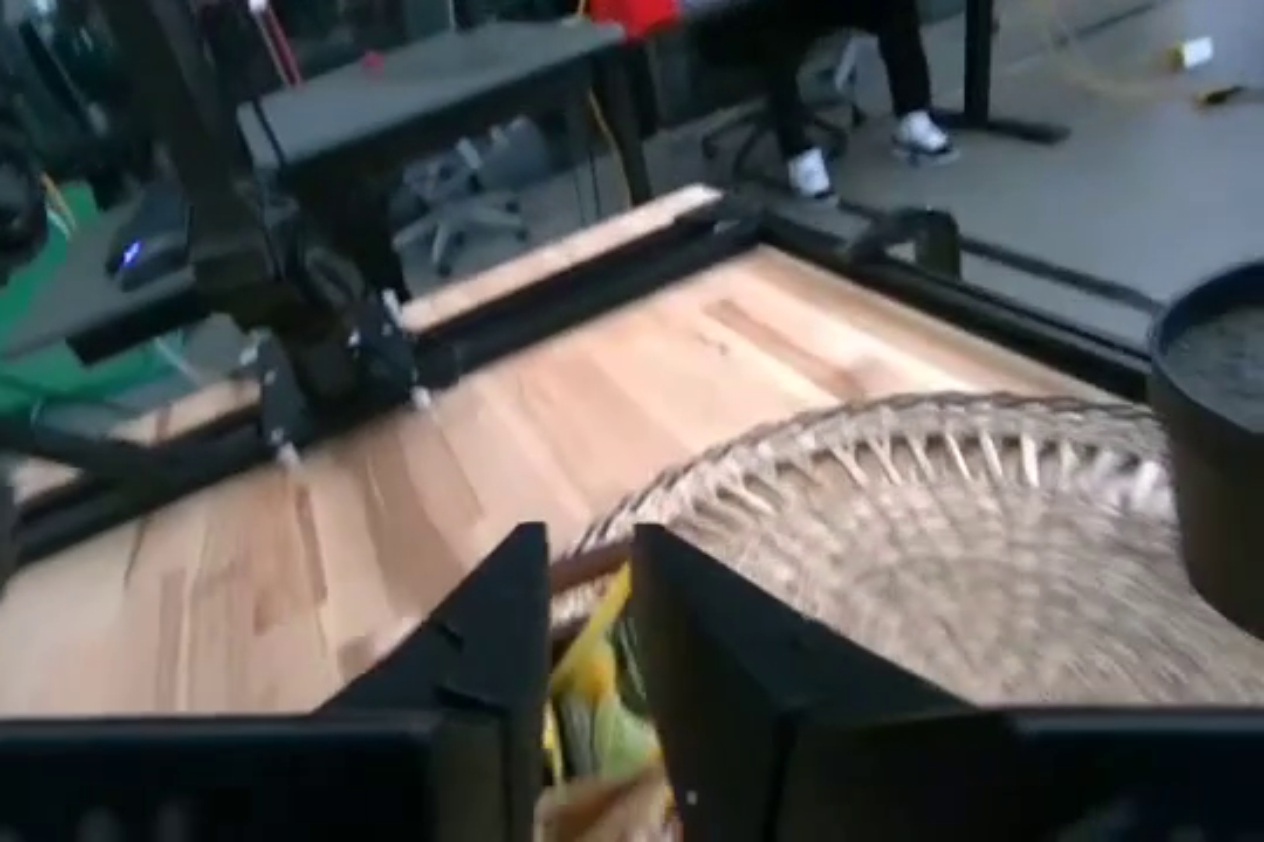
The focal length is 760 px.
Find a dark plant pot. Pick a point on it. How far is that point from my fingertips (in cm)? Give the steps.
Where the fingertips would meet: at (603, 551), depth ≈ 10.9 cm
Dark plant pot: at (1208, 326), depth ≈ 26.4 cm
Ahead = object depth - fingertip depth = 26.4 - 10.9 = 15.5 cm
Right of the fingertips ≈ 22.9 cm
Down from the fingertips ≈ -5.3 cm
Distance = √(ahead² + right² + down²) = √(15.5² + 22.9² + (-5.3)²) = 28.2 cm
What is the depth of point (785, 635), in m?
0.071
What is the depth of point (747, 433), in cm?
42.2
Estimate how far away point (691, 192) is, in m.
0.758
